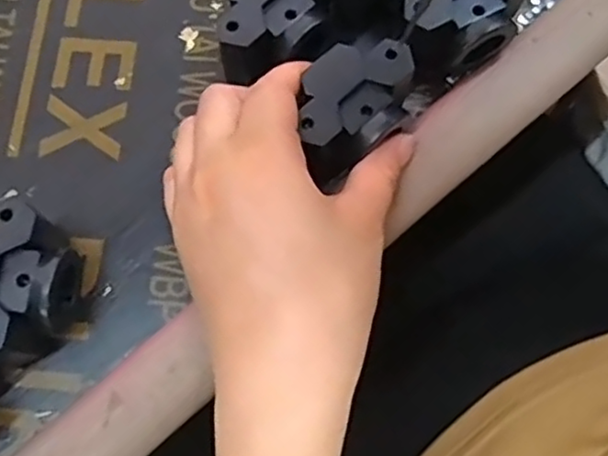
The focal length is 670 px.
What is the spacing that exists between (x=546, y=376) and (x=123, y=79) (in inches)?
9.44

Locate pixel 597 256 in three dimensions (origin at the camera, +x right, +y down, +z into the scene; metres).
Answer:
(0.182, 0.017, 0.423)

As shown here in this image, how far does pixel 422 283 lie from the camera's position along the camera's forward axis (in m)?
0.448

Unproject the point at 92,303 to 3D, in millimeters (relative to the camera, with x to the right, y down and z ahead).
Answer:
(-88, 31, 277)

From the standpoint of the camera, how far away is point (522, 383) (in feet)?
1.056

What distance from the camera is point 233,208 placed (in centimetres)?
22.3

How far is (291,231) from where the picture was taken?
0.718ft

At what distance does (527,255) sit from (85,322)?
0.281 meters

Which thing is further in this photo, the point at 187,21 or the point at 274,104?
the point at 187,21

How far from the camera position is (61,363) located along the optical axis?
270mm

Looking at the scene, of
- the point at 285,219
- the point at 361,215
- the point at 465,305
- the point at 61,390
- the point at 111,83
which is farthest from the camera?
the point at 465,305

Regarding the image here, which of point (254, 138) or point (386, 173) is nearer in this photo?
point (254, 138)

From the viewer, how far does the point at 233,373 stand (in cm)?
22.5

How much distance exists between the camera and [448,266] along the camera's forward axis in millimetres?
445

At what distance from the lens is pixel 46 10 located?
31.0 centimetres

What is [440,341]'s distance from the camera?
0.448 metres

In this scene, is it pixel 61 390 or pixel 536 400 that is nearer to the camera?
pixel 61 390

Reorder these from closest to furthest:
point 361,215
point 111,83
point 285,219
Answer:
1. point 285,219
2. point 361,215
3. point 111,83

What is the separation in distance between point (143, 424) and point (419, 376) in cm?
23.8

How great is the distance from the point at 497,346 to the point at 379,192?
0.230 m

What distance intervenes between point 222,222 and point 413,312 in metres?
0.252

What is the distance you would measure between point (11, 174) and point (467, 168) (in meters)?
0.197

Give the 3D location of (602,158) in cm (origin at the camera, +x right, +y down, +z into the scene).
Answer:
(24.0, -5.7, 54.2)
